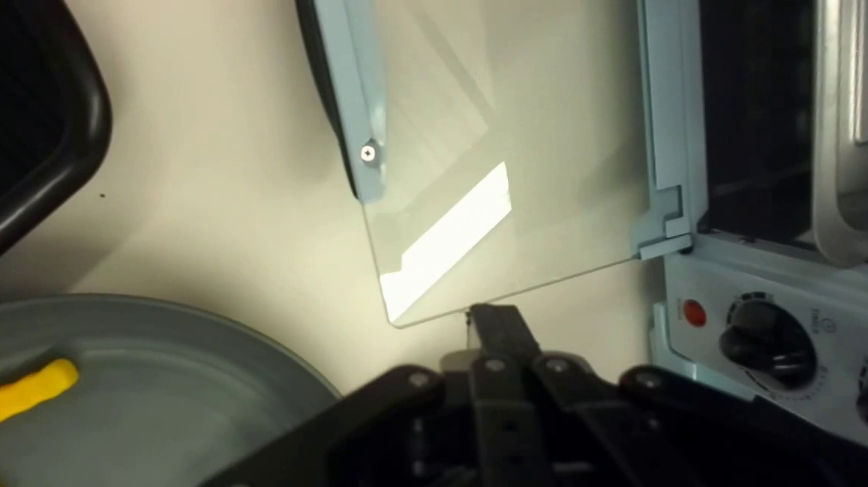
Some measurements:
- the black knob physical width: 0.036 m
